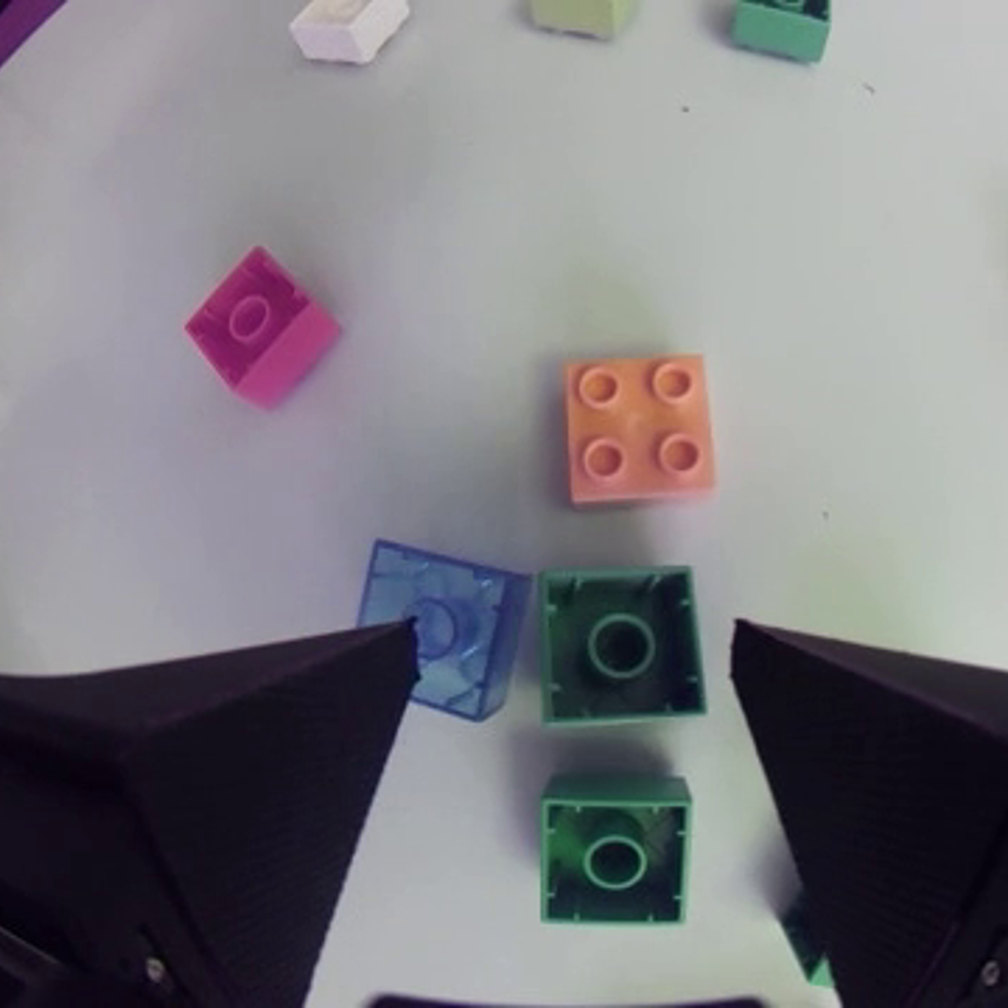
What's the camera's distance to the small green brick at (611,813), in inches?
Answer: 4.8 in
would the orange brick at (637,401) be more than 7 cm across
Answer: Nope
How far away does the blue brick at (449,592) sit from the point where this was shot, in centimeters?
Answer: 13.1 cm
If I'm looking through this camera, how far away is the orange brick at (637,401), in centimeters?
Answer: 13.7 cm
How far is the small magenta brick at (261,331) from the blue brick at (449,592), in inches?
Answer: 3.2 in
